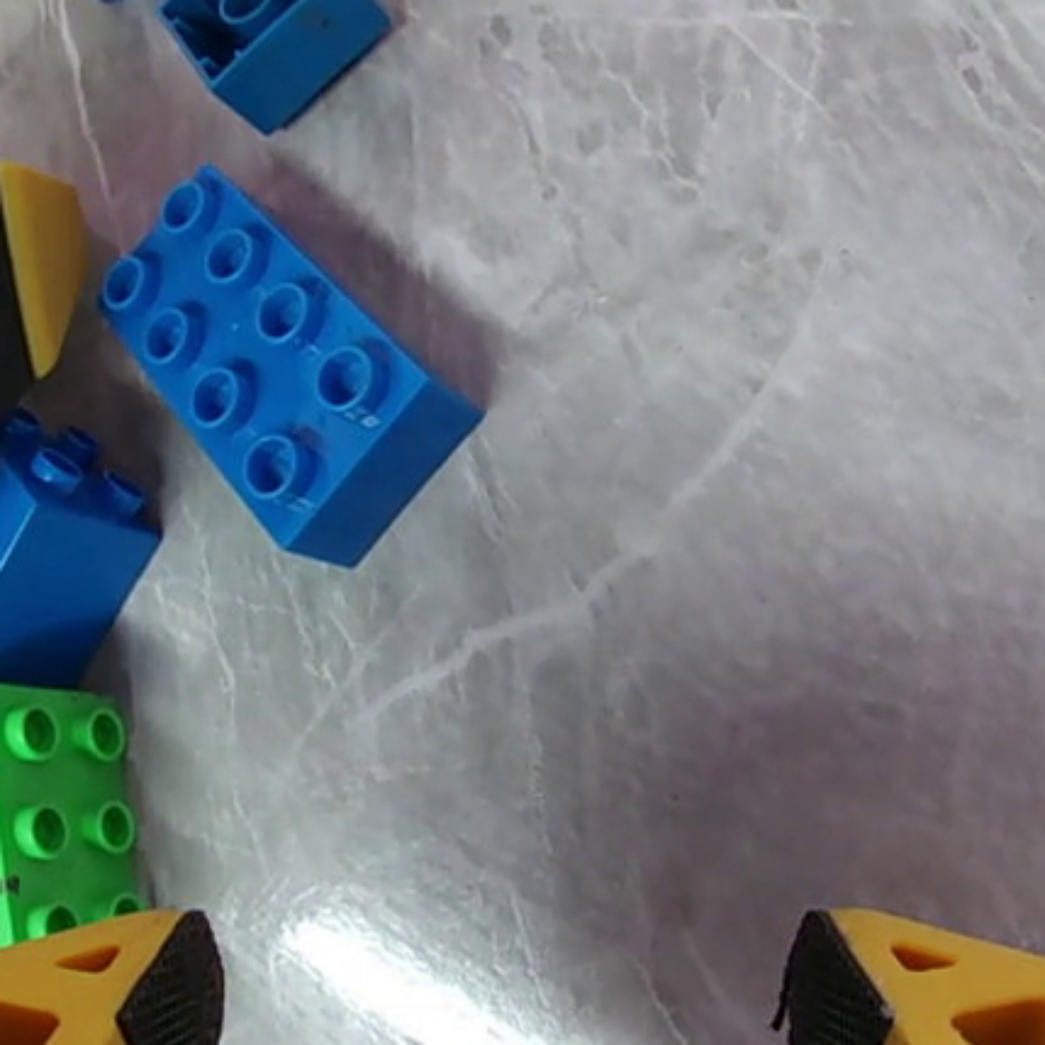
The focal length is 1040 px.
The physical width of the eight-stud blue brick at (300, 398) comes out to 31 mm.
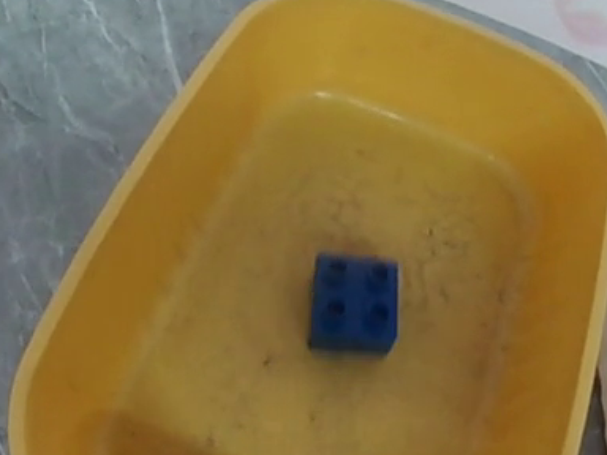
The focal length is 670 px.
The physical width of the blue brick comes out to 32 mm.
